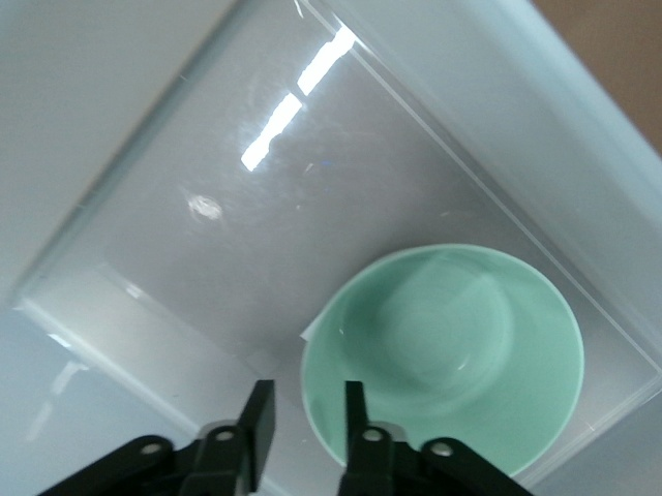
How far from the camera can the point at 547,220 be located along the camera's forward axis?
0.20 meters

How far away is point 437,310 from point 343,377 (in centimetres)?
6.1

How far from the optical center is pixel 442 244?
0.19 metres

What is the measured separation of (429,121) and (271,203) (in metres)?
0.08

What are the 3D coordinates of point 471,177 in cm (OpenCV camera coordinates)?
(6.5, -3.6, 19.1)

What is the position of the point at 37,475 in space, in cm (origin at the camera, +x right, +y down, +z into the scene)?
(-14.4, 10.9, 19.4)

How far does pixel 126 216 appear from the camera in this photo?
0.20m

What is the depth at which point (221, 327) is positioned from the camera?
21.5 cm

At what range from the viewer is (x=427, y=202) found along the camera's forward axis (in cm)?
19.4

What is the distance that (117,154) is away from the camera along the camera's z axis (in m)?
0.19

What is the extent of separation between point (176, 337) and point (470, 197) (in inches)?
6.67

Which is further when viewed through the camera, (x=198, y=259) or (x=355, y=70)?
(x=198, y=259)

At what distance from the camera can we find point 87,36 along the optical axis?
17.6 cm

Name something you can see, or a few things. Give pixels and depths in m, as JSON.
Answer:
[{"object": "glossy mint-green round bowl", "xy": [455, 351], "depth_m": 0.216}]

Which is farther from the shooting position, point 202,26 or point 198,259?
point 198,259

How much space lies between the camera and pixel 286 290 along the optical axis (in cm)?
20.8

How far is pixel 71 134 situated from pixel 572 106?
23.1 cm
